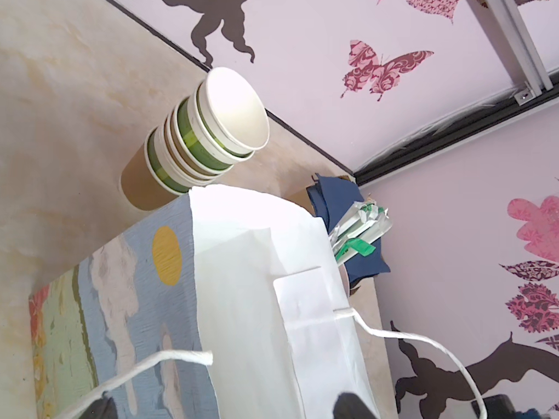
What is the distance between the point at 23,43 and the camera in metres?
0.411

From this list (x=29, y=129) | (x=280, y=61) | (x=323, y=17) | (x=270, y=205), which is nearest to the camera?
(x=270, y=205)

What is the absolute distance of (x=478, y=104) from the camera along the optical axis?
93.8 centimetres

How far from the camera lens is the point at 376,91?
87.7cm

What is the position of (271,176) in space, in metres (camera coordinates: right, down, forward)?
(-0.021, -0.062, 0.732)

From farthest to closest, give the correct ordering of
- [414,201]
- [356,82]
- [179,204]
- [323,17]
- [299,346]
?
[414,201] > [356,82] > [323,17] > [299,346] > [179,204]

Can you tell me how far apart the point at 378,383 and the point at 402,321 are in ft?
0.621

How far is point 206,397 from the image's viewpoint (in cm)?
16.6

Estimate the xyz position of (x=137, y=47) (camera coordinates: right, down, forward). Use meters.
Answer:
(-0.230, -0.243, 0.563)

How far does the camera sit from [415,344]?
0.892 m

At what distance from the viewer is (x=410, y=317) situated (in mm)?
917

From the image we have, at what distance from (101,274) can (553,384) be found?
0.812m

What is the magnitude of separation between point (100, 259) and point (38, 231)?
6.89 inches

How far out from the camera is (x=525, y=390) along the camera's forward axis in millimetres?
751

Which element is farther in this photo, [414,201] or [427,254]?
[414,201]

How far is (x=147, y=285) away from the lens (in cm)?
20.6

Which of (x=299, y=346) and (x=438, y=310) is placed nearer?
(x=299, y=346)

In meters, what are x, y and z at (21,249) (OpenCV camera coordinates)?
(-0.263, 0.038, 0.339)

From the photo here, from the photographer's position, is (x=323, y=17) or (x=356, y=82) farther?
(x=356, y=82)

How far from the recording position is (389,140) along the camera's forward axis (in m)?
1.030

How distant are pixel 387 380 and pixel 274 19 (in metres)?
0.711

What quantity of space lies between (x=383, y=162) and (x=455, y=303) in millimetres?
387

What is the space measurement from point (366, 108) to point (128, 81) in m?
0.582
